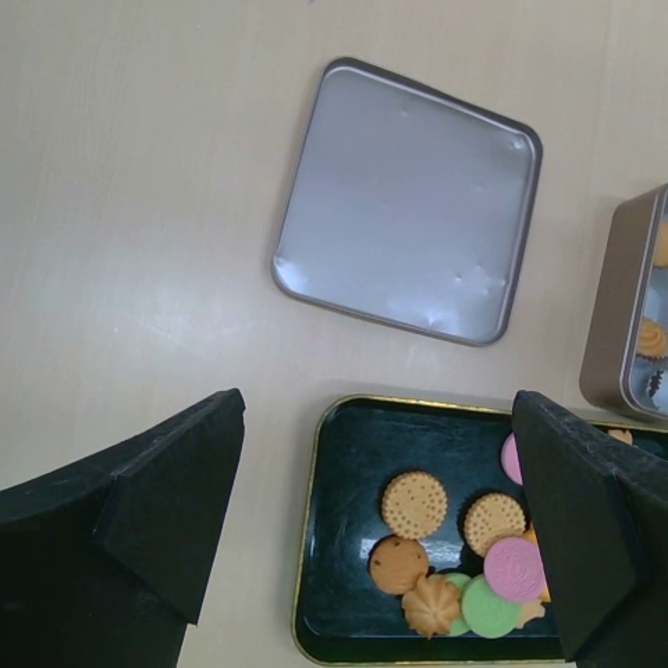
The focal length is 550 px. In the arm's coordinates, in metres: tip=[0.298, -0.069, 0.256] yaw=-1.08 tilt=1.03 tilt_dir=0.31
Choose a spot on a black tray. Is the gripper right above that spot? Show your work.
Black tray: pixel (372, 439)
Spot straight below the gripper: (297, 403)
Offset right in the picture ≈ 0.054 m
Offset up in the picture ≈ -0.027 m
Picture right, in the arm's axes = (cos(yaw), sin(yaw)) = (cos(-1.08), sin(-1.08)) = (0.471, -0.882)
Picture up, in the arm's axes = (-sin(yaw), cos(yaw)) = (0.882, 0.471)
Move = offset right × picture right + offset up × picture up = 0.054 × (0.471, -0.882) + (-0.027) × (0.882, 0.471) = (0.002, -0.060) m
New position = tip + move = (0.298, -0.069) + (0.002, -0.060) = (0.300, -0.129) m
Length of the move = √(0.002² + (-0.060)²) = 0.060 m
Lined up (within 0.02 m)? 0.060 ≥ 0.02, so no
